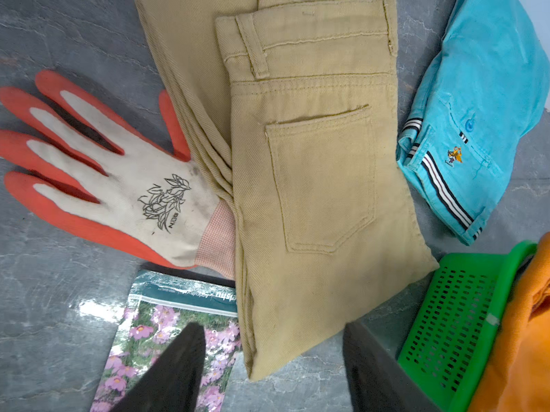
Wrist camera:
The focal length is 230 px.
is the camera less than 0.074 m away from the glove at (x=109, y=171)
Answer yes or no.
no

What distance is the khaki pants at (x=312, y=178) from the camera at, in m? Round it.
around 0.22 m

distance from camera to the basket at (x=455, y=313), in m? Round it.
around 0.30 m

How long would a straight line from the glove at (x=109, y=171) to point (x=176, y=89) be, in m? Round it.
around 0.08 m

